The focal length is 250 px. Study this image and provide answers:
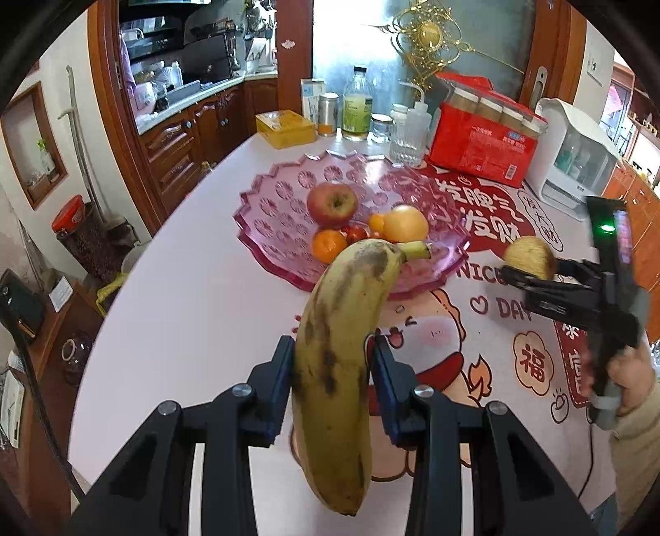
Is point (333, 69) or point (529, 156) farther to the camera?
point (333, 69)

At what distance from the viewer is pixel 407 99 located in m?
0.52

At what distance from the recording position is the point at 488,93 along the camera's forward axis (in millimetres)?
349

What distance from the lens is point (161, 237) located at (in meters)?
0.33

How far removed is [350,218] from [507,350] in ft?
0.85

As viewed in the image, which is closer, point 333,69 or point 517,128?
point 517,128

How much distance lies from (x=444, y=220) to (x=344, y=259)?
232 mm

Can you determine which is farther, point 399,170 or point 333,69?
point 333,69

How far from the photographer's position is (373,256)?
0.12m

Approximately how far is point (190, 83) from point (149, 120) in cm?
49.7

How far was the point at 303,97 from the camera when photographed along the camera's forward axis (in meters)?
0.53

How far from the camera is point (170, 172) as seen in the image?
3.581 feet

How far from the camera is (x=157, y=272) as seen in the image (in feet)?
0.96

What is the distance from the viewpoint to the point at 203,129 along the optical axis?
1.27 meters

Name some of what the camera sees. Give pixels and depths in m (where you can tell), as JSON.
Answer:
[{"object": "pink glass bowl", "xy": [280, 210]}, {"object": "apple", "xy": [332, 205], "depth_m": 0.303}, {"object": "yellow fruit", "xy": [405, 225], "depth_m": 0.273}, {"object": "spotted yellow banana", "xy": [333, 362], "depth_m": 0.091}, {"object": "red box", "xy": [483, 139], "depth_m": 0.412}]

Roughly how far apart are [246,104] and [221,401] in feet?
7.45

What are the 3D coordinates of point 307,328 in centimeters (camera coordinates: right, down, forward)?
(-0.9, 2.0, 10.3)

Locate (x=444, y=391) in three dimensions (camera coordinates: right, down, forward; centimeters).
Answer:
(11.5, 11.1, 21.6)
